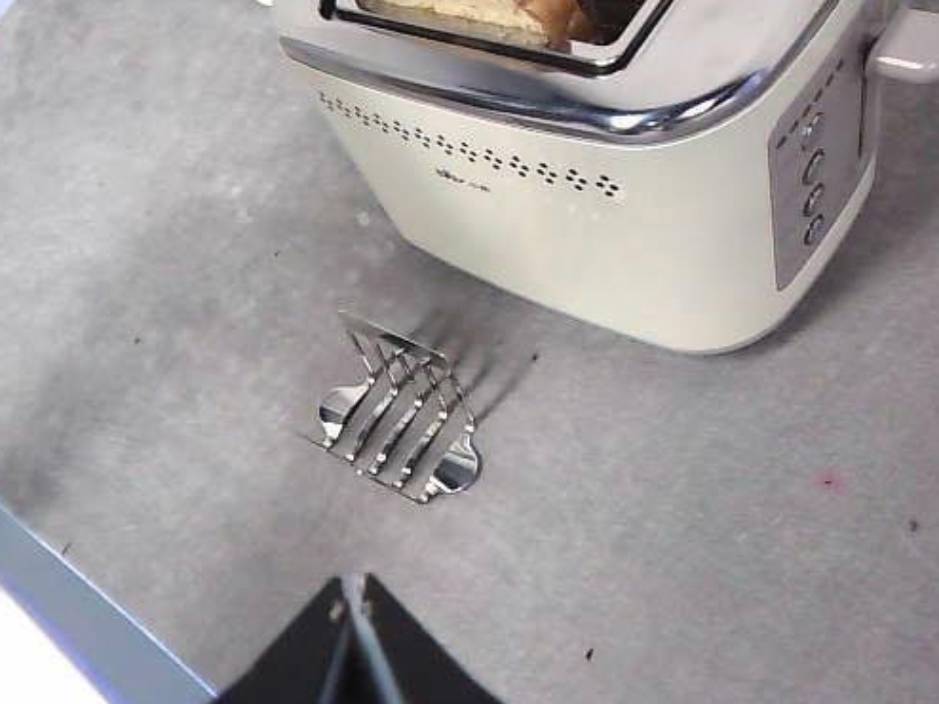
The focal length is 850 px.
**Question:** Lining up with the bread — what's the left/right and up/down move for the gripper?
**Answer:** Aiming the tool tip at the bread without moving forward requires 6.7 centimetres right and 10.2 centimetres up.

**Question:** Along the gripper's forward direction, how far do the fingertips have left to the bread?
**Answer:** The along-axis distance from the fingertips to the bread works out to 25.1 centimetres.

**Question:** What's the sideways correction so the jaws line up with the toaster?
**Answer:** To be in line with the toaster, the fingertips should slide 10.9 centimetres right.

